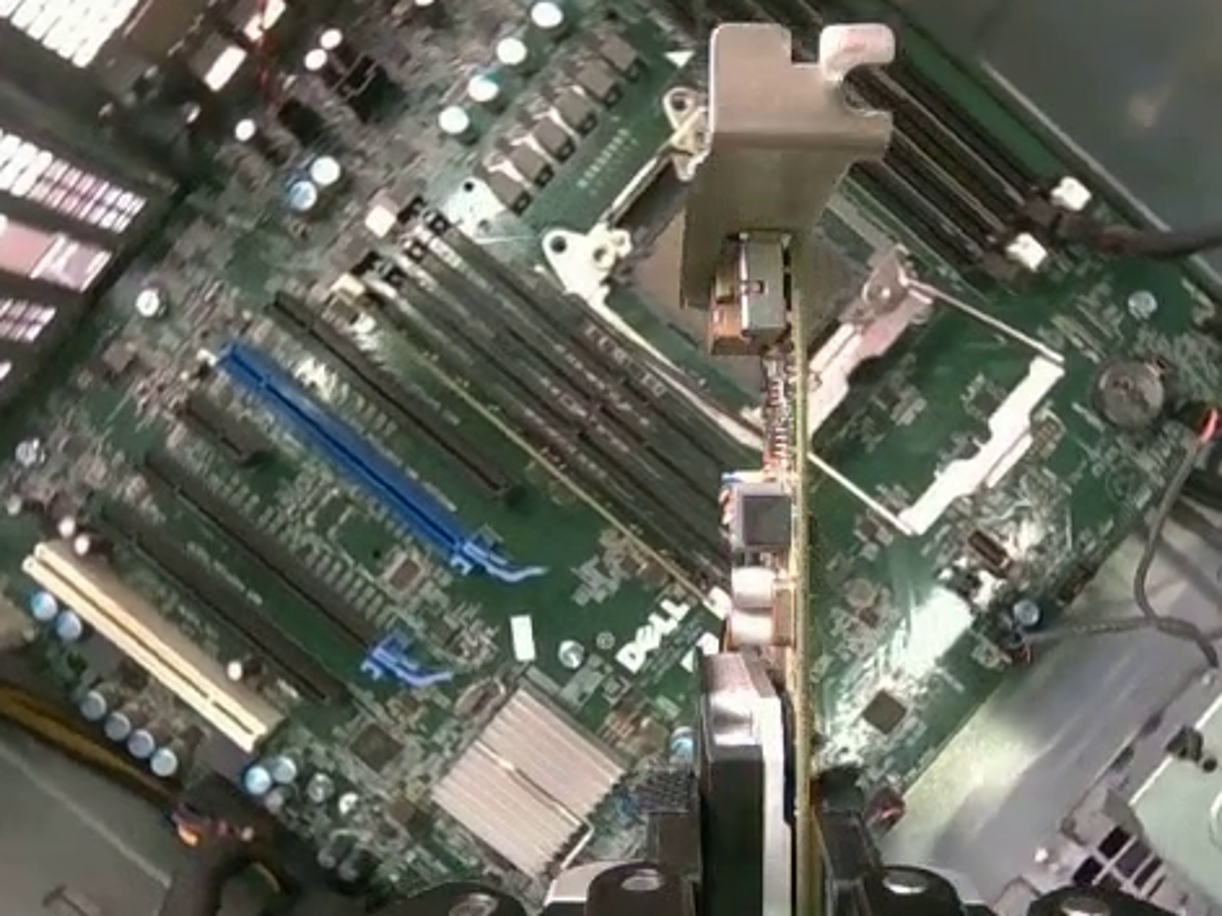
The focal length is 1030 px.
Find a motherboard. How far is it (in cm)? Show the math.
Position in the image: (348, 512)
Edge pixels: (228, 144), (939, 749)
Size in pixels = sqrt((939 - 228)^2 + (749 - 144)^2) = 934 px
Actual size: about 28.5 cm
Distance = focal length * actual size / size in pixels = 1030 * 28.5 / 934 = 31.4 cm
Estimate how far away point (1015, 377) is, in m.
0.314
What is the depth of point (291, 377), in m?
0.307
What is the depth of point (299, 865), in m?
0.297
